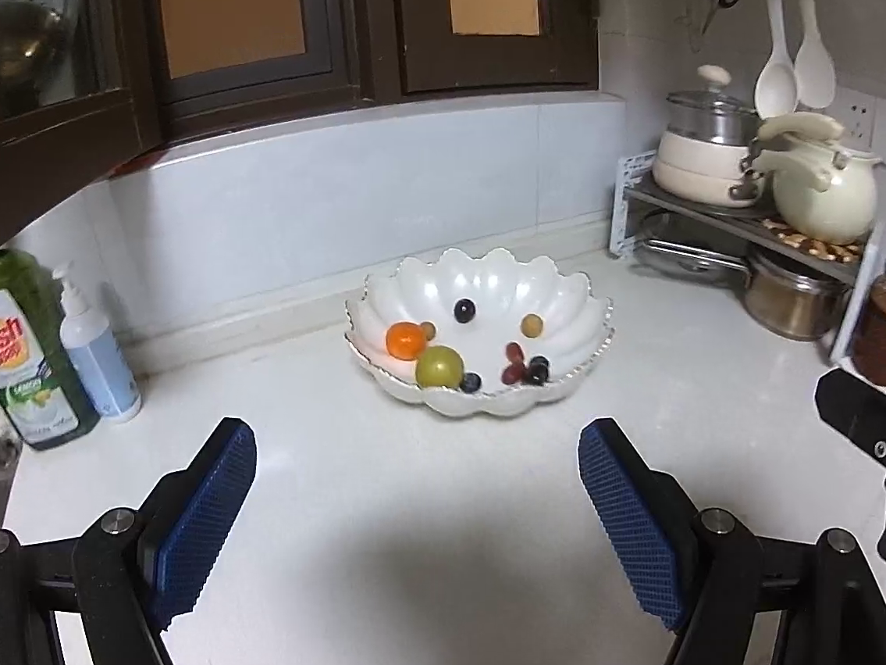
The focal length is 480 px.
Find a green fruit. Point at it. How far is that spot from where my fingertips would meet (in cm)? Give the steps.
Where the fingertips would meet: at (415, 419), depth ≈ 13.1 cm
Green fruit: at (437, 369), depth ≈ 45.5 cm
Ahead = object depth - fingertip depth = 45.5 - 13.1 = 32.4 cm
Right of the fingertips ≈ 2.1 cm
Down from the fingertips ≈ 3.7 cm
Total distance = √(ahead² + right² + down²) = √(32.4² + 2.1² + 3.7²) = 32.7 cm
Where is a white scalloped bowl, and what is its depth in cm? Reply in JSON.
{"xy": [507, 287], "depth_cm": 60.4}
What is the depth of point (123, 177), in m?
0.448
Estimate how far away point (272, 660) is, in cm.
24.4
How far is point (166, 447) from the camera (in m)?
0.429
